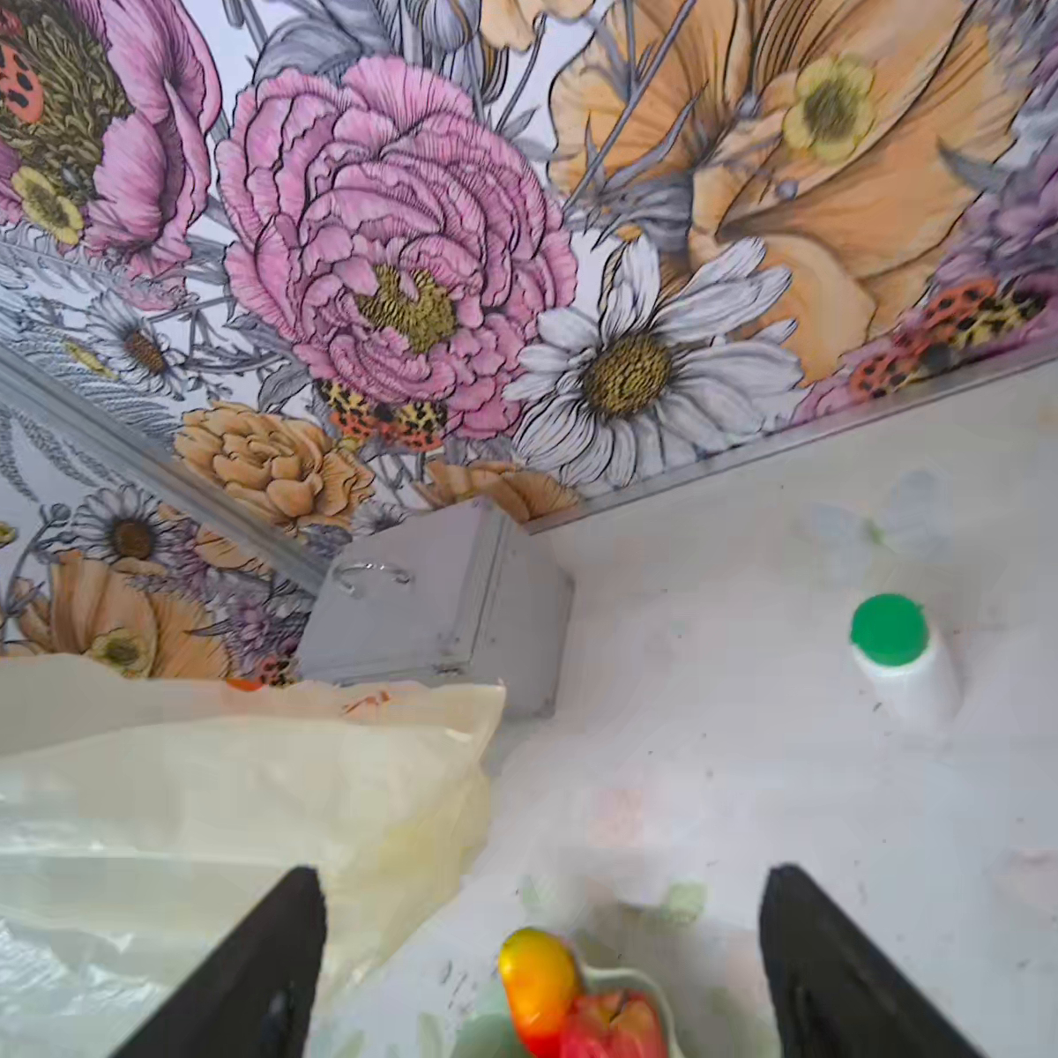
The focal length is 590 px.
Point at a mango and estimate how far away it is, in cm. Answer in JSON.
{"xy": [536, 975], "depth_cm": 38.5}
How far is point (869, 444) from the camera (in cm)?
54.5
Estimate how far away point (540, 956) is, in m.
0.39
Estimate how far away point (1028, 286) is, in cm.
48.0
